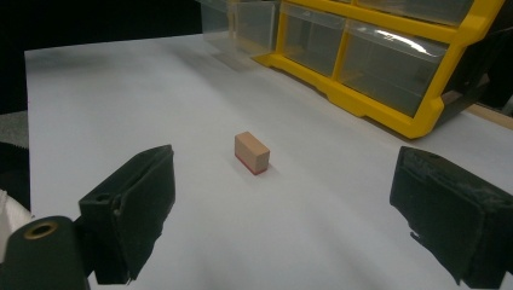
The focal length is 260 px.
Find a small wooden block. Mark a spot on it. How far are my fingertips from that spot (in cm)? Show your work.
Where the fingertips would meet: at (276, 160), depth ≈ 11.2 cm
Small wooden block: at (252, 151), depth ≈ 22.8 cm
Ahead = object depth − fingertip depth = 22.8 − 11.2 = 11.6 cm
Right of the fingertips ≈ -1.2 cm
Down from the fingertips ≈ -0.1 cm
Distance = √(ahead² + right² + down²) = √(11.6² + (-1.2)² + (-0.1)²) = 11.7 cm
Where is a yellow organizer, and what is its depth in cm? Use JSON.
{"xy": [380, 69], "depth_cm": 30.4}
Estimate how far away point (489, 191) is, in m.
0.06
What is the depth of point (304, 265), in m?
0.17
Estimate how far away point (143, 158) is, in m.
0.08
